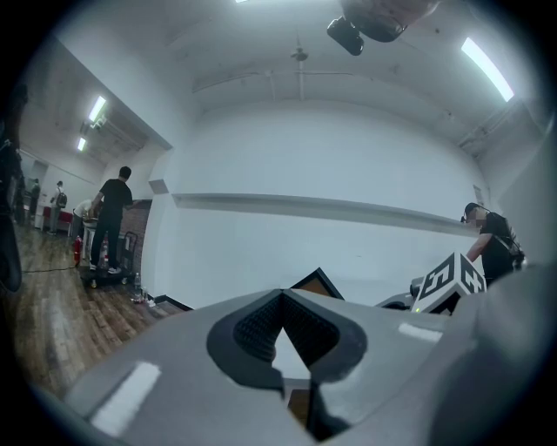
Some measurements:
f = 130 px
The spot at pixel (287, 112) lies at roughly four feet from the camera.
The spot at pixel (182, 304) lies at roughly four feet from the camera.
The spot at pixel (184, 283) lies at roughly four feet from the camera.
